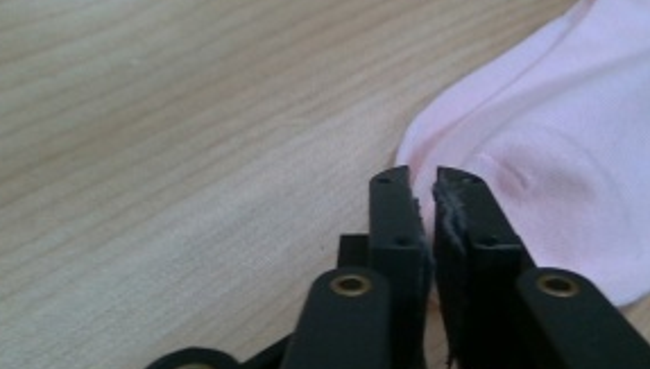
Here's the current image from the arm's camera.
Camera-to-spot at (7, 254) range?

~11.2 cm.

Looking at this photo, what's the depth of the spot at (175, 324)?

~11.0 cm.

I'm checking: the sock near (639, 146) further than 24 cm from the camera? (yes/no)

No.

